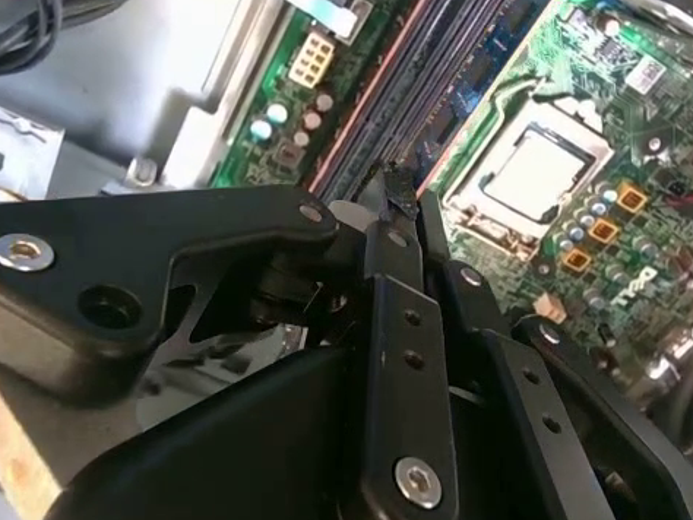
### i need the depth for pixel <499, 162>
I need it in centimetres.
Approximately 24.0 centimetres.

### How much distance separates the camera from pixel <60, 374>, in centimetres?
Pixel <60, 374> sits about 6.7 centimetres away.

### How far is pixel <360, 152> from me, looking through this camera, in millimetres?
Its depth is about 236 millimetres.

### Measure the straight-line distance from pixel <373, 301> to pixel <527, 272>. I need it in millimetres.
They're about 198 millimetres apart.

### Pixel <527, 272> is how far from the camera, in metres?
Depth: 0.275 metres.

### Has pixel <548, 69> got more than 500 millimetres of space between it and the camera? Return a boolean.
false

